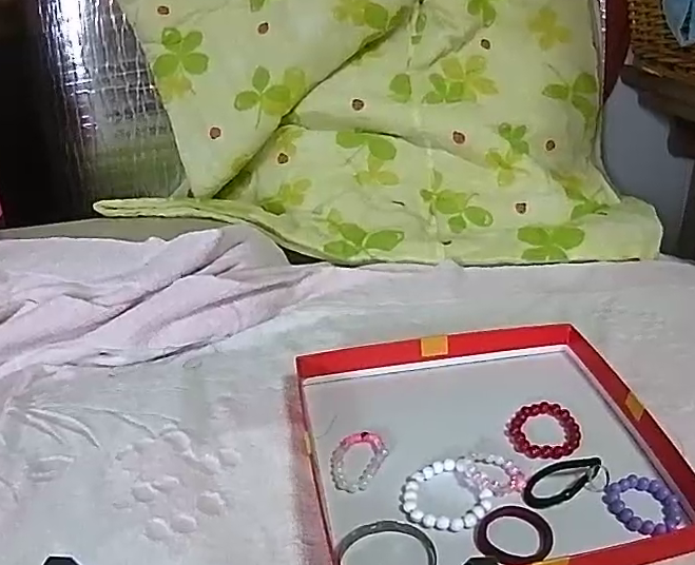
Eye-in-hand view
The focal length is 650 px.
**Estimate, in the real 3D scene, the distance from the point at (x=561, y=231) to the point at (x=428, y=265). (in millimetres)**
198 mm

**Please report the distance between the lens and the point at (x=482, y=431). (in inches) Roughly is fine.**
19 in

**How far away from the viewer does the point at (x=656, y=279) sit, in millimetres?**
788 mm

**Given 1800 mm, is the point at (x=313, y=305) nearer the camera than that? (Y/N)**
Y

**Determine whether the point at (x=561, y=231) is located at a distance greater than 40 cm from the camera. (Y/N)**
Y

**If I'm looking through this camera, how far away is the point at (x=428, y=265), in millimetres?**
820 mm

